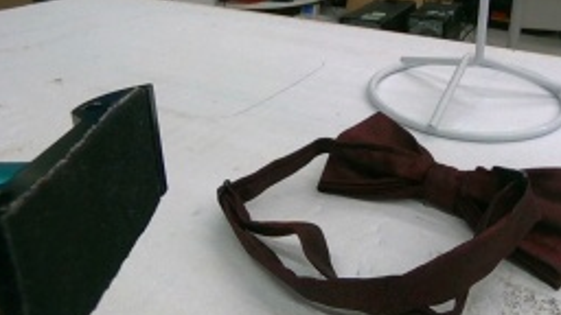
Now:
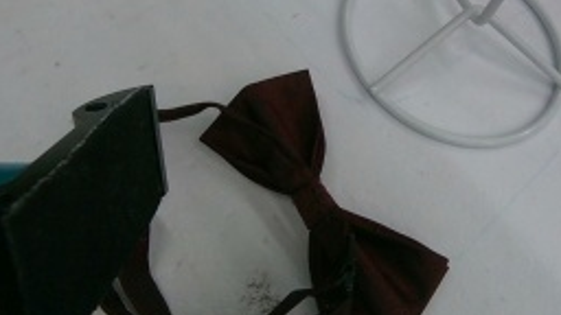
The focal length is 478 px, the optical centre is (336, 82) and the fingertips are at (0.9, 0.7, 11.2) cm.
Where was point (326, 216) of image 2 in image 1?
[465, 177]
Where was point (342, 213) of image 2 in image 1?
[474, 173]
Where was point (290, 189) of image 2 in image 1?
[419, 178]
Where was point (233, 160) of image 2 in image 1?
[355, 190]
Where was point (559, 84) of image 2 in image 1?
[558, 89]
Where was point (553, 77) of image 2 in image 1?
[550, 92]
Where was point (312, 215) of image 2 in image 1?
[451, 186]
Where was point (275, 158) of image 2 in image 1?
[393, 162]
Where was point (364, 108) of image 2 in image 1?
[433, 141]
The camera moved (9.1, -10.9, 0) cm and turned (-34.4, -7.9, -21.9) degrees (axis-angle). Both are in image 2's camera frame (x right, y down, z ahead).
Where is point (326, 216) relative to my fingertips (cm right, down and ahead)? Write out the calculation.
Match in image 1: (465, 177)
Lens distortion: small
With the camera's turn undone = (465, 177) rotated by (34.4, 7.9, 21.9) degrees = (554, -56)
Shift in y = -56 - 216 = -272 px
Pixels from centre = -56 - 82 = -138 px
Depth = (focal length · move down - pixels from centre · move ahead) / shift = (478 · (-10.9) - (-138) · 0) / (-272) = (-5210.2 - 0) / (-272) = -5210.2 / (-272) = 19.2 cm
Right of the camera = (x - centre x) · depth / focal length = (326 - 336) · 19.2 / 478 = -0.4 cm
Down from the camera = (y - centre y) · depth / focal length = (216 - 82) · 19.2 / 478 = 5.4 cm
From the fingertips = (right, down, depth) - fingertips = (-0.4, 5.4, 19.2) - (0.9, 0.7, 11.2) = (-1.3, 4.7, 8.0) cm
Is that point where the fingertips would close? no
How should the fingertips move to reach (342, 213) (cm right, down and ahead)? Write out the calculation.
Match in image 1: (474, 173)
Lens distortion: small
With the camera's turn undone = (474, 173) rotated by (34.4, 7.9, 21.9) degrees = (565, -56)
Shift in y = -56 - 213 = -269 px
Pixels from centre = -56 - 82 = -138 px
Depth = (focal length · move down - pixels from centre · move ahead) / shift = (478 · (-10.9) - (-138) · 0) / (-269) = (-5210.2 - 0) / (-269) = -5210.2 / (-269) = 19.4 cm
Right of the camera = (x - centre x) · depth / focal length = (342 - 336) · 19.4 / 478 = 0.2 cm
Down from the camera = (y - centre y) · depth / focal length = (213 - 82) · 19.4 / 478 = 5.3 cm
From the fingertips = (right, down, depth) - fingertips = (0.2, 5.3, 19.4) - (0.9, 0.7, 11.2) = (-0.7, 4.6, 8.2) cm
Is that point where the fingertips would close? no
